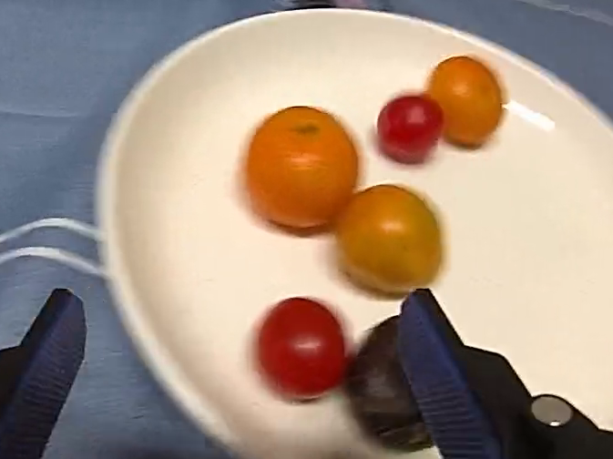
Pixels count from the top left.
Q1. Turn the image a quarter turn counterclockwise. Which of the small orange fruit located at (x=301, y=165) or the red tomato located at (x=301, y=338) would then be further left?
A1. The small orange fruit.

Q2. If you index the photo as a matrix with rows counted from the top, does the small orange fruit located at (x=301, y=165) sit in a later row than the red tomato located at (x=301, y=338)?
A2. No.

